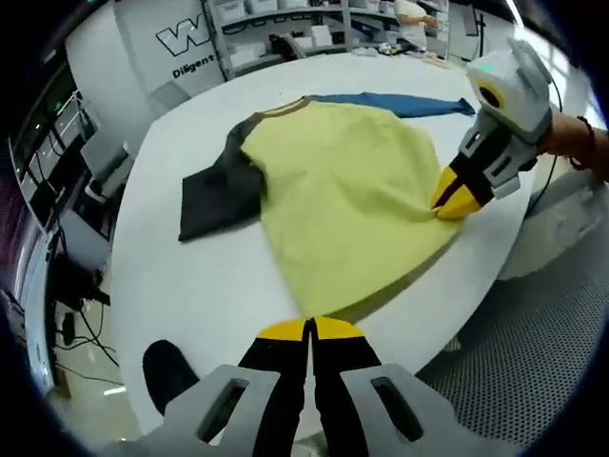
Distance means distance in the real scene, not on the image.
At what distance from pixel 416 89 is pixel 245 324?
2.233 ft

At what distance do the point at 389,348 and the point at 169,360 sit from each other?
7.80 inches

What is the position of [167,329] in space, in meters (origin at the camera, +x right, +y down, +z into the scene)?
(-0.156, 0.112, 0.161)

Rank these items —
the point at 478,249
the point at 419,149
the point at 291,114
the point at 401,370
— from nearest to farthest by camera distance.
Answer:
the point at 401,370
the point at 478,249
the point at 419,149
the point at 291,114

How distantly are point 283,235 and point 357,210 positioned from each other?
82 mm

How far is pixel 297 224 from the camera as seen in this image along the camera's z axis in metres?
0.204

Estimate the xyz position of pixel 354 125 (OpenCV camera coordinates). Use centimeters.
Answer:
(7.6, -17.4, 30.2)

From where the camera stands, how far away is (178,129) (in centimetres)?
47.5

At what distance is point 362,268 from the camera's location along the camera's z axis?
0.566 feet

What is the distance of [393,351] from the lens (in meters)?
0.131

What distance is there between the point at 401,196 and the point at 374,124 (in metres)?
0.156

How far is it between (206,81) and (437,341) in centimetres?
282.4

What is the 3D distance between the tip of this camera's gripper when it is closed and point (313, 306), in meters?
0.038

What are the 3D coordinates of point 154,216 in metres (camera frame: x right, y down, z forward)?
(-0.257, -0.020, 0.264)

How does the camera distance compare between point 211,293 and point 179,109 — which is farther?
point 179,109

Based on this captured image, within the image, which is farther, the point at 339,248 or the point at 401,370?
the point at 339,248

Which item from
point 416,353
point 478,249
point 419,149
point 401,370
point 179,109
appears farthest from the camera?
point 179,109

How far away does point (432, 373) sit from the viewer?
0.113 m

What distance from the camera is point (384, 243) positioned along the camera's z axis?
184 mm

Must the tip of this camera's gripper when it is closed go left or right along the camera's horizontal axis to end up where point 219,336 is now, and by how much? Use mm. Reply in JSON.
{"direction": "left", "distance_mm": 81}

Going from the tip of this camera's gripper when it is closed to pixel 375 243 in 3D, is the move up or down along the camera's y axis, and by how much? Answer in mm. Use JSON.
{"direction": "up", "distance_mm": 36}

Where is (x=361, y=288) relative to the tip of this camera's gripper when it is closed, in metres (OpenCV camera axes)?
(0.046, 0.000, 0.037)

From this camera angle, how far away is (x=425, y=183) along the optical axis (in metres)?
0.213

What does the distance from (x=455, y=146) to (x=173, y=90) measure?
216.4 cm

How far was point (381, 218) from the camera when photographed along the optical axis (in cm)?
20.0

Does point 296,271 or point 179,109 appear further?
point 179,109

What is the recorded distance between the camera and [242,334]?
6.15 inches
